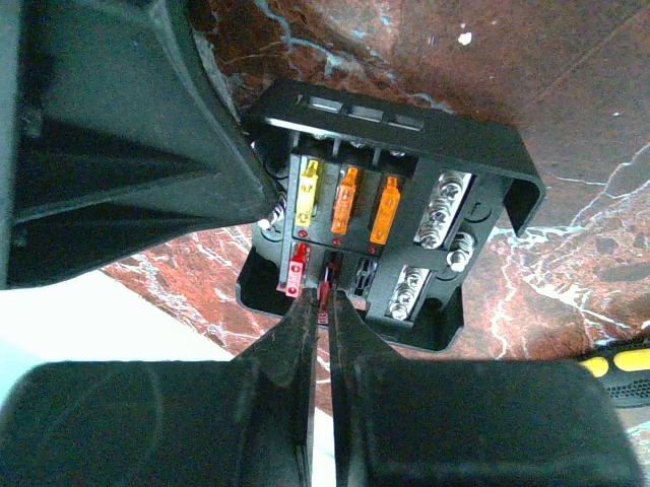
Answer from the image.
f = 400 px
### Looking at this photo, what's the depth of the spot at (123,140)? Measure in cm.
Close to 8.1 centimeters.

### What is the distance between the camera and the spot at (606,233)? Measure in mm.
About 147 millimeters from the camera.

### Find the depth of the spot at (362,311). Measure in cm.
Looks like 16.5 centimeters.

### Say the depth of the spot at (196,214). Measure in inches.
Around 4.6 inches.

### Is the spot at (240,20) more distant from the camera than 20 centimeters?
No.

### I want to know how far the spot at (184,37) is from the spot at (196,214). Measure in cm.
approx 6.3 centimeters

